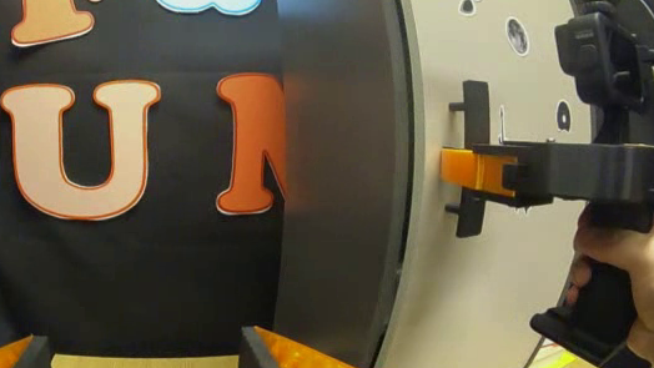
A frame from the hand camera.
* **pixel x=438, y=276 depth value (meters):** 0.40
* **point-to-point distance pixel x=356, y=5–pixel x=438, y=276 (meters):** 0.32
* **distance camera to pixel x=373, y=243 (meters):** 0.41
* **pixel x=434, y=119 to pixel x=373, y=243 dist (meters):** 0.15
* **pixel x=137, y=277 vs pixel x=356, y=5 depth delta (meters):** 0.33
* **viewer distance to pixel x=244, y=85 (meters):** 0.73
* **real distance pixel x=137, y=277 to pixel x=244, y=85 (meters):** 0.48
